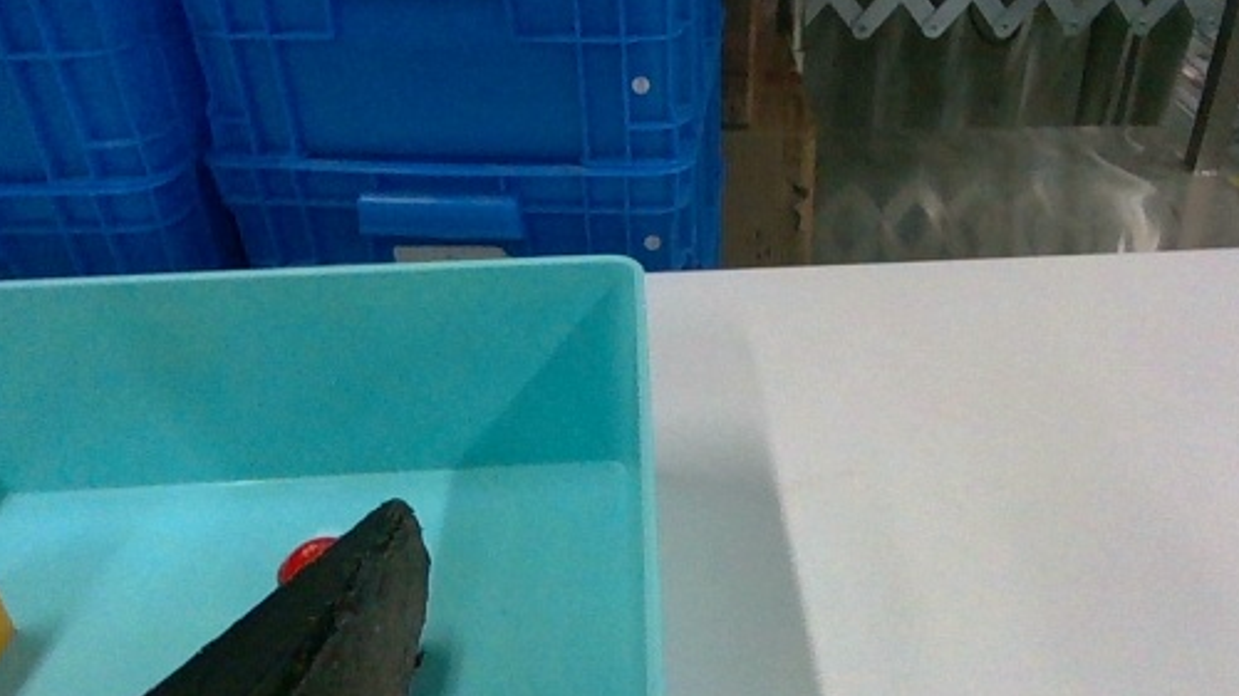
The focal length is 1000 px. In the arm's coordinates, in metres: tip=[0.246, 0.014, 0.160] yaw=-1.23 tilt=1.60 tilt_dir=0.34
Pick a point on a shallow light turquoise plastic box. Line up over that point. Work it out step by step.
Shallow light turquoise plastic box: pixel (132, 439)
Going straight down, the gripper lands: below the image
Error right in the image ≈ -0.254 m
Error up in the image ≈ 0.257 m
Image right, in the arm's axes = (cos(yaw), sin(yaw)) = (cos(-1.23), sin(-1.23)) = (0.334, -0.942)
Image up, in the arm's axes = (-sin(yaw), cos(yaw)) = (0.942, 0.334)
Move = error right × image right + error up × image up = -0.254 × (0.334, -0.942) + 0.257 × (0.942, 0.334) = (0.157, 0.325) m
Target = tip + move = (0.246, 0.014) + (0.157, 0.325) = (0.403, 0.339) m
Distance to move = √(0.157² + 0.325²) = 0.361 m
Lined up before moving (within 0.02 m)? 0.361 ≥ 0.02, so no
